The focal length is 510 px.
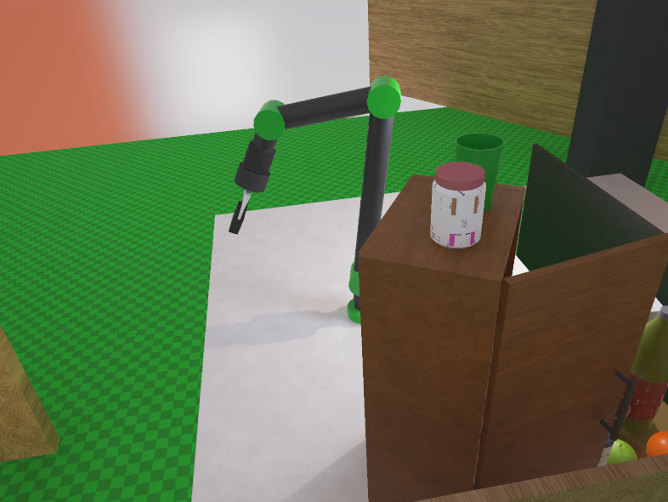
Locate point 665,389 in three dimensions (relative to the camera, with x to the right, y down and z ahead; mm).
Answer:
(695, 290, 1076)

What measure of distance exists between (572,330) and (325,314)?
2.999 ft

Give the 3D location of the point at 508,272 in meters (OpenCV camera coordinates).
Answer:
(0.316, 0.039, 0.929)

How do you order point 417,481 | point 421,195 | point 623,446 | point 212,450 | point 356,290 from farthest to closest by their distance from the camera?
point 356,290, point 212,450, point 623,446, point 417,481, point 421,195

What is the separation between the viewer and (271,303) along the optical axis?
5.322ft

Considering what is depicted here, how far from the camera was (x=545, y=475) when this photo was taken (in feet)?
2.985

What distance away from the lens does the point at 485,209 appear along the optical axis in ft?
2.593

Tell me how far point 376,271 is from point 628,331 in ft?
1.321

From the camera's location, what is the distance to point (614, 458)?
3.365 ft

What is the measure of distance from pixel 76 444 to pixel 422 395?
1.865 m

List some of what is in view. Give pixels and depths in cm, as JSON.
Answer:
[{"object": "box", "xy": [235, 220], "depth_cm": 137.0}, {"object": "bottle", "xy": [652, 370], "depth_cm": 104.6}, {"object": "jar", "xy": [457, 204], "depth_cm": 66.3}]

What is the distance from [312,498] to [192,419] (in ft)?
4.171

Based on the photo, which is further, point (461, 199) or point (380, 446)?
point (380, 446)

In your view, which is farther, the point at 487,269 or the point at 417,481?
the point at 417,481

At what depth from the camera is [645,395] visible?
3.549ft

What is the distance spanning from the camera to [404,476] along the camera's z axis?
92.1cm

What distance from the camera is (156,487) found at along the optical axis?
192.0 centimetres

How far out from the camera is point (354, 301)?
1.508 m
